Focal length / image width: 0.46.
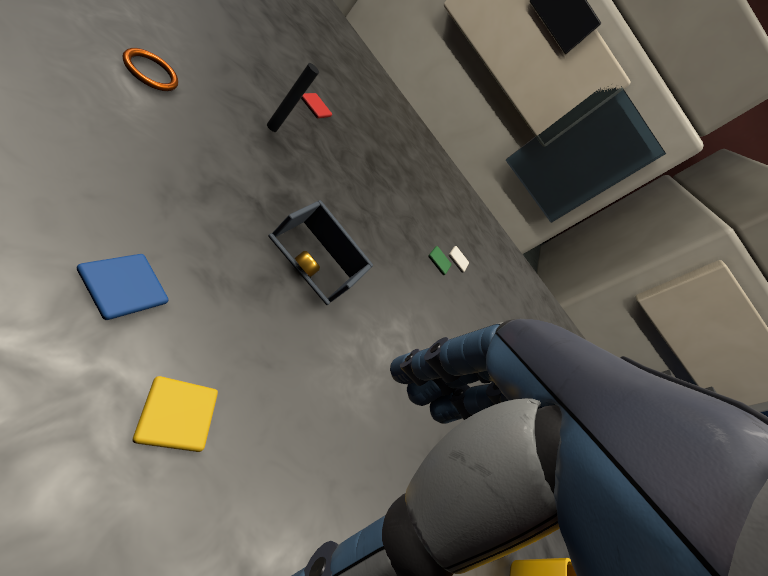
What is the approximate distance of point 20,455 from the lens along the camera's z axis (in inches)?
10.57

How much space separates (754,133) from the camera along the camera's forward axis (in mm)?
4095

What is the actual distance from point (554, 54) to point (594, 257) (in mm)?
2012

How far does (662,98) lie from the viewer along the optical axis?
237.8cm

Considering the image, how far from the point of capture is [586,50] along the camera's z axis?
7.634 ft

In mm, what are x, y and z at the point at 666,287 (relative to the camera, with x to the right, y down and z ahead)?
(2191, -4, 2874)

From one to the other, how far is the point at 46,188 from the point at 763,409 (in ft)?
14.895

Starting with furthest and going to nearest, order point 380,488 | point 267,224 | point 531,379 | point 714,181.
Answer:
point 714,181 → point 267,224 → point 380,488 → point 531,379

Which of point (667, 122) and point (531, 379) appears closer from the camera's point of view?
point (531, 379)

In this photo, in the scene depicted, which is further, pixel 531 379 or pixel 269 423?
pixel 269 423

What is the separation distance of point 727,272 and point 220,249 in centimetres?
345.5

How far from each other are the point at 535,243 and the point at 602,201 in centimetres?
56.3

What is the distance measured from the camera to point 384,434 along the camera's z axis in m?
0.513

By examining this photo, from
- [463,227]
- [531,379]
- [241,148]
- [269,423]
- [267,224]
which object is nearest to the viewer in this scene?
[531,379]

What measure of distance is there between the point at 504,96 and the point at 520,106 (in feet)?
0.616

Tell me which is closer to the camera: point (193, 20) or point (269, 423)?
point (269, 423)

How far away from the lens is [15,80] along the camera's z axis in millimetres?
392

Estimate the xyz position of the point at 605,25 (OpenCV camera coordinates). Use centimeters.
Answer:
(139.3, -165.0, 233.0)

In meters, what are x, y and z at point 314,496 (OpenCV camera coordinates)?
(-0.076, 0.227, 0.404)

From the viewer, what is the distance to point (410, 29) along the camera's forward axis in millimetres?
2755

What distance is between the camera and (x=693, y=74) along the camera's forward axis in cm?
234.6

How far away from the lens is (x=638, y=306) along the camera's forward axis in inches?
121.73

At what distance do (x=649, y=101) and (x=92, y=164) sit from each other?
10.037ft
